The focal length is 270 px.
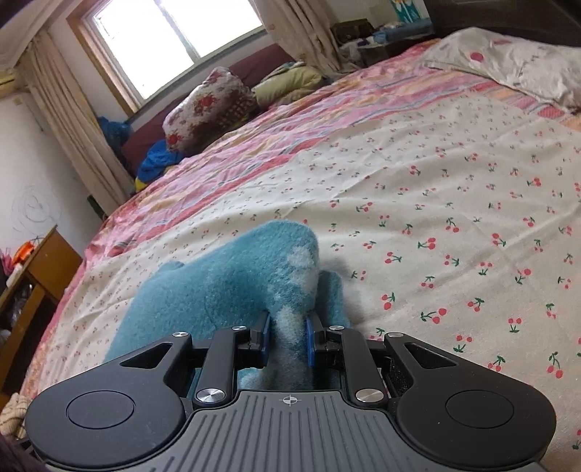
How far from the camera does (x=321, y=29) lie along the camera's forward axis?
1431 mm

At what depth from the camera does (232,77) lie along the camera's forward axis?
1325mm

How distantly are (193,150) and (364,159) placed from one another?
4.542 feet

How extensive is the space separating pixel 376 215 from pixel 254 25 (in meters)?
2.307

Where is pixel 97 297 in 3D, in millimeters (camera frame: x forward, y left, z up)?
(507, 452, -109)

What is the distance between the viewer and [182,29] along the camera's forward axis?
5.172 feet

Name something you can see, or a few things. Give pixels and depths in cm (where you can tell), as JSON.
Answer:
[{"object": "floral cushion", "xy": [211, 105], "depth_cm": 136.9}, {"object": "wooden cabinet", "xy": [36, 291]}, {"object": "pillow", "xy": [508, 62]}, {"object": "garment", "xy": [232, 287], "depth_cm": 15.5}, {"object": "pink striped quilt", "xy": [327, 120], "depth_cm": 56.8}]

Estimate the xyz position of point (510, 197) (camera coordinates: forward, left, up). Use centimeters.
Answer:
(20.1, -21.9, 5.3)

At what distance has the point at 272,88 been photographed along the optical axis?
133.0 centimetres

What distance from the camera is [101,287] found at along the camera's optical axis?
1.721 ft

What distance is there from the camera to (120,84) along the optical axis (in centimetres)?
170.0

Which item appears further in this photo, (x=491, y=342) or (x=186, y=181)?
(x=186, y=181)

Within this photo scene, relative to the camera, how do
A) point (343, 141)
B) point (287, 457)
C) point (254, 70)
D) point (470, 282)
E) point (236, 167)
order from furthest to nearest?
point (254, 70) → point (236, 167) → point (343, 141) → point (470, 282) → point (287, 457)

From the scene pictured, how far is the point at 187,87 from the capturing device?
180.1cm

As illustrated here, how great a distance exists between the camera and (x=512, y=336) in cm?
12.6

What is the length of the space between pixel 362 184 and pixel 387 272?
15.0 centimetres

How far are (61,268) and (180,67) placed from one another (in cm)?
185.4

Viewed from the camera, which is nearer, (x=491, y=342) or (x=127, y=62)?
(x=491, y=342)
